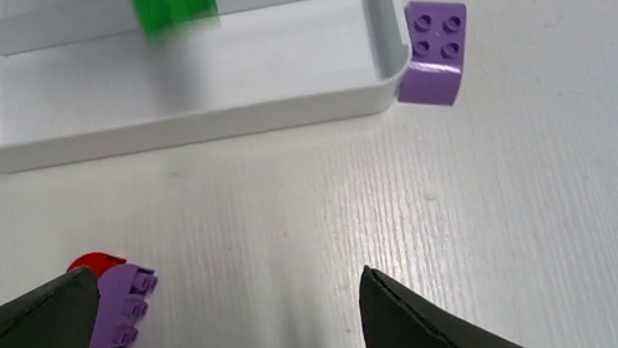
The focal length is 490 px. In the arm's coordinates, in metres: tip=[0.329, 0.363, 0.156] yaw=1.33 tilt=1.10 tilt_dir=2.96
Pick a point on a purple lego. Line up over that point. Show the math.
Purple lego: pixel (121, 316)
Where the gripper would land: (262, 303)
Offset right in the picture ≈ -0.075 m
Offset up in the picture ≈ -0.008 m
Picture right, in the arm's axes = (cos(yaw), sin(yaw)) = (cos(1.33), sin(1.33)) = (0.238, 0.971)
Picture up, in the arm's axes = (-sin(yaw), cos(yaw)) = (-0.971, 0.238)
Move = offset right × picture right + offset up × picture up = -0.075 × (0.238, 0.971) + (-0.008) × (-0.971, 0.238) = (-0.010, -0.075) m
Goal = tip + move = (0.329, 0.363) + (-0.010, -0.075) = (0.319, 0.288) m
Length of the move = √((-0.010)² + (-0.075)²) = 0.076 m
Lined up to begin with (within 0.02 m)? 0.076 ≥ 0.02, so no
